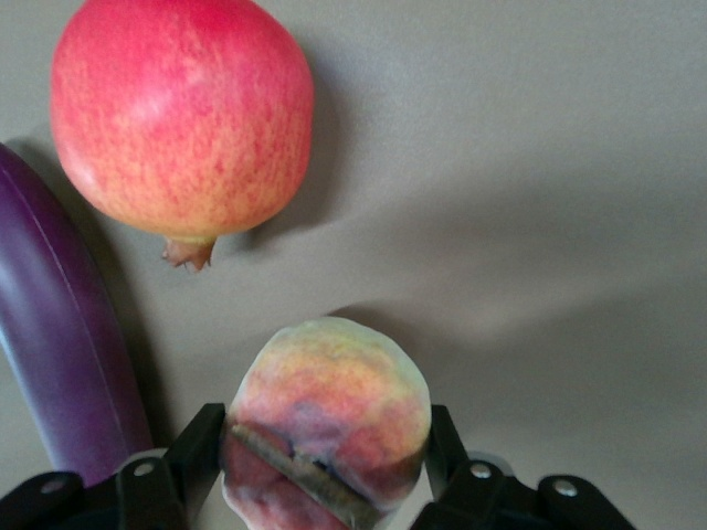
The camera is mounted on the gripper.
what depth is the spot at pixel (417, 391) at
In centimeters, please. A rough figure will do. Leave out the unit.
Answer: 13
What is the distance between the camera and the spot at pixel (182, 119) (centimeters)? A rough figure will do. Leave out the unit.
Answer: 11
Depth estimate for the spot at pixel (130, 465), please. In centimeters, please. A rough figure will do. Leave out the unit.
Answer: 11
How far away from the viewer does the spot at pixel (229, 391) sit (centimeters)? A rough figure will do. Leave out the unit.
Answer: 20
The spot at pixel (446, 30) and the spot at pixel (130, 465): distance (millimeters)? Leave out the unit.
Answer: 172
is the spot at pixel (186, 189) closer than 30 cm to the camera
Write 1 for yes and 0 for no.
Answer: 1
